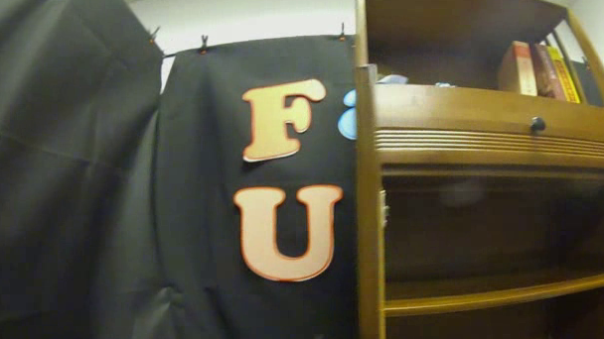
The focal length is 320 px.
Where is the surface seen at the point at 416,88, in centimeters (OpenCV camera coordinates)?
(18.0, -15.5, 48.0)

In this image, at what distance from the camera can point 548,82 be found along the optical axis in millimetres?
581

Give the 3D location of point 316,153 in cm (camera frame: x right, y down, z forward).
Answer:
(4.2, -5.7, 96.2)

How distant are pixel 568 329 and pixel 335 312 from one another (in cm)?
69.9

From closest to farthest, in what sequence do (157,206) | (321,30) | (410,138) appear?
(410,138) < (157,206) < (321,30)

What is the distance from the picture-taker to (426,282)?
24.90 inches

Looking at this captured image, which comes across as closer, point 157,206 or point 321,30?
point 157,206

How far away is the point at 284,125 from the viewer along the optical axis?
1.001m

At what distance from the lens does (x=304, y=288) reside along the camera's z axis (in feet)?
2.905

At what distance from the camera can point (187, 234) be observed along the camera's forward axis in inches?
36.78

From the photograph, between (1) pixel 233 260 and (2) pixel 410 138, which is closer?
(2) pixel 410 138

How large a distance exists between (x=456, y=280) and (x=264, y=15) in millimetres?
1430

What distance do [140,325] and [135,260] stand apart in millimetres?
205

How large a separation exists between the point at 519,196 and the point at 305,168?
62.3 cm

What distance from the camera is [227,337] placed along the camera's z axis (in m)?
0.889

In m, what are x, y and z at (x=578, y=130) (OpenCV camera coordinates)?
(0.490, -0.106, 0.414)

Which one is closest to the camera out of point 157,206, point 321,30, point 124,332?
point 124,332

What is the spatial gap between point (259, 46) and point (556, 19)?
103.9cm

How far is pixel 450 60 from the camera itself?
890mm

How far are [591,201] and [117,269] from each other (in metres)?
1.202

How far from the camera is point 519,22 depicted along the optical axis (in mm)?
678

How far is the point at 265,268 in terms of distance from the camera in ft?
2.972
